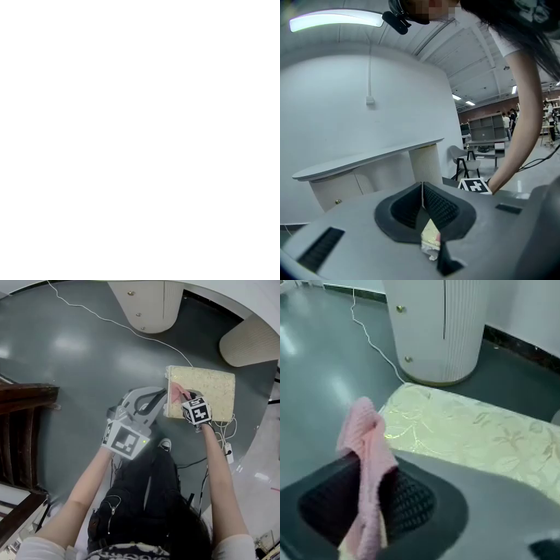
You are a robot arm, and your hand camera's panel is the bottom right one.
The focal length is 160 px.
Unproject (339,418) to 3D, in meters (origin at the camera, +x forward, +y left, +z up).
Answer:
(0.674, 0.348, -0.010)

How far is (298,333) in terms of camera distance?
41.91 inches

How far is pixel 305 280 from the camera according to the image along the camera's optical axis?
2.217m

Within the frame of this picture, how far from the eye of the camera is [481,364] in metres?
0.824

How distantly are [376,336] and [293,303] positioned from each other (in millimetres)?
2210

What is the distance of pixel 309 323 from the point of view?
3.802ft

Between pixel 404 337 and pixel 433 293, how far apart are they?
0.694 feet

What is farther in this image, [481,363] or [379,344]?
[379,344]

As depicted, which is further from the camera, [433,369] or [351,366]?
[351,366]

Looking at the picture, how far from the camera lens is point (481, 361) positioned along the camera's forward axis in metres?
0.834

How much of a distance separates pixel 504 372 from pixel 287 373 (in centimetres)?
128.8

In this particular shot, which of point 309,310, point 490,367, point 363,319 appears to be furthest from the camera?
point 309,310

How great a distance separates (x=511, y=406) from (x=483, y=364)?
0.262 metres

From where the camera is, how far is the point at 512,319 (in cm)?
72.4

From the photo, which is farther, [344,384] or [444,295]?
[344,384]

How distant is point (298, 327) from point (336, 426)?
1.337 metres

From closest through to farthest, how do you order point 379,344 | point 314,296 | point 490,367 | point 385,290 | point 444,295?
1. point 444,295
2. point 385,290
3. point 490,367
4. point 379,344
5. point 314,296

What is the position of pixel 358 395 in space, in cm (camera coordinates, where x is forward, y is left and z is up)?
(73.6, 29.0, 10.5)

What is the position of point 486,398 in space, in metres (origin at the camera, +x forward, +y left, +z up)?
(0.726, -0.288, 0.082)

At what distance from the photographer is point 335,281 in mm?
1522

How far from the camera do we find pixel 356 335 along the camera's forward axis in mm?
994

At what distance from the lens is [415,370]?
27.13 inches

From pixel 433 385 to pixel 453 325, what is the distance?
30.1 centimetres
